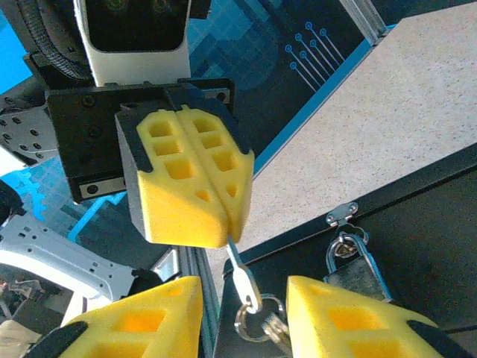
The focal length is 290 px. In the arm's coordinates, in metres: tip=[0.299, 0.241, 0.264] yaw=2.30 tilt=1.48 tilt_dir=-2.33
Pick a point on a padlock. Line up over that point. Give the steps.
Padlock: pixel (360, 276)
Where the gripper would land: (260, 301)
Error right in the picture ≈ 0.017 m
Error up in the picture ≈ 0.034 m
Picture right, in the arm's axes = (cos(yaw), sin(yaw)) = (cos(2.30), sin(2.30)) = (-0.666, 0.746)
Picture up, in the arm's axes = (-sin(yaw), cos(yaw)) = (-0.746, -0.666)
Move = error right · picture right + error up · picture up = 0.017 · (-0.666, 0.746) + 0.034 · (-0.746, -0.666) = (-0.037, -0.010) m
Goal = tip + move = (0.299, 0.241) + (-0.037, -0.010) = (0.262, 0.231) m
Length of the move = √((-0.037)² + (-0.010)²) = 0.038 m
Lined up to begin with (within 0.02 m)? 0.038 ≥ 0.02, so no
